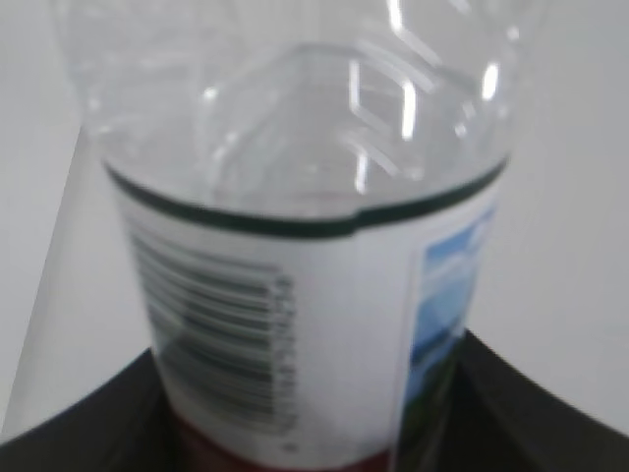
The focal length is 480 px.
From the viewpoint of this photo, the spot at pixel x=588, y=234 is 25.1 centimetres away.
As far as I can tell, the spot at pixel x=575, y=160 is 25.9 centimetres from the camera.
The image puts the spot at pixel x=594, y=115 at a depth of 26.1 centimetres.
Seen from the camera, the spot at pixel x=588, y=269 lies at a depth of 24.8 centimetres.
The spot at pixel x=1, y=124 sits 27.4 centimetres from the camera.
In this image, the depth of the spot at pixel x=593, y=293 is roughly 24.6 centimetres.
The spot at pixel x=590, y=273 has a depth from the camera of 24.8 centimetres.
